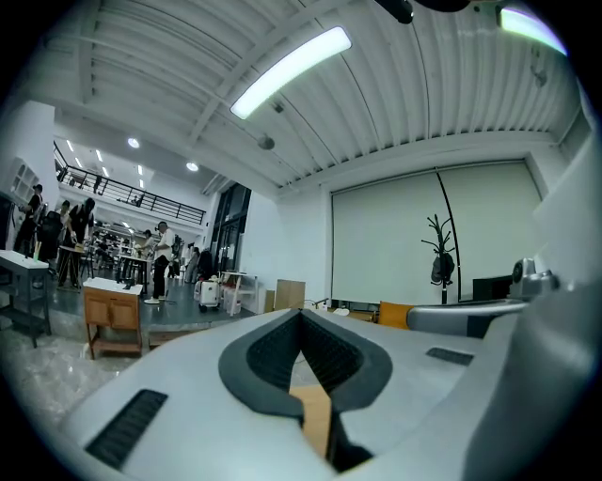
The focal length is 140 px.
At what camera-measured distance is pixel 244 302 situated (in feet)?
8.910

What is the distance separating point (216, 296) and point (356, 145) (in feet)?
11.136

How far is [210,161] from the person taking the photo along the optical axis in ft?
5.869

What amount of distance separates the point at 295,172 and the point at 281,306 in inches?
95.78

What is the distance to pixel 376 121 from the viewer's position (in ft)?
4.386

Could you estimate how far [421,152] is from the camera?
1.376m

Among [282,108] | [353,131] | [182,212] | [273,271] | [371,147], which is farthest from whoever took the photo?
[182,212]

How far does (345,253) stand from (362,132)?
173.2 cm

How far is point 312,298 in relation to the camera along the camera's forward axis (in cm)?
207.4

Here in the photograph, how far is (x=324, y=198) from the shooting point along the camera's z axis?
7.773 feet

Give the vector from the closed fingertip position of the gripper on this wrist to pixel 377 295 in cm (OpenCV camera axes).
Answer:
(103.1, 68.5, 160.1)

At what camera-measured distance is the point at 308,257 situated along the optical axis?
7.550 feet

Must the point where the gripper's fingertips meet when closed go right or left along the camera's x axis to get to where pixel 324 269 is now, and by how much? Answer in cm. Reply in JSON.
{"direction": "right", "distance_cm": 34.7}

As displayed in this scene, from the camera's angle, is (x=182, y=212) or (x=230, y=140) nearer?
(x=230, y=140)

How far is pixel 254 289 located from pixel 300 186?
2.151 metres

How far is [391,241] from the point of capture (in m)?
1.751

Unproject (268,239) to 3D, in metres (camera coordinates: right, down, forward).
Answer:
(-0.676, -0.034, 2.999)

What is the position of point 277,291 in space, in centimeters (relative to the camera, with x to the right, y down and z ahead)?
(-41.9, 92.4, 247.3)

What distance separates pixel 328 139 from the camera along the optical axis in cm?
172.1

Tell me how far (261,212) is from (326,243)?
6.349 ft

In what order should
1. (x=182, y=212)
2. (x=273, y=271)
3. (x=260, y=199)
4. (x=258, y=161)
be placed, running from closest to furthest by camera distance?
1. (x=258, y=161)
2. (x=273, y=271)
3. (x=260, y=199)
4. (x=182, y=212)

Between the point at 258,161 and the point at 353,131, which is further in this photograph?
the point at 258,161

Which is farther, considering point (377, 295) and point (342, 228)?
point (342, 228)

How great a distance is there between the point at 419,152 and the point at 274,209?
2.817 m

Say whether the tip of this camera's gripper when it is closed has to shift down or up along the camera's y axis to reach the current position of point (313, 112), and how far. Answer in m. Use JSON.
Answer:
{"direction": "up", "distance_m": 1.550}

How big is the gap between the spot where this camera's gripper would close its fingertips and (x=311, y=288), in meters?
2.136

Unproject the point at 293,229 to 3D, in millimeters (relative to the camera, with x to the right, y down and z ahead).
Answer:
(-117, -204, 2622)
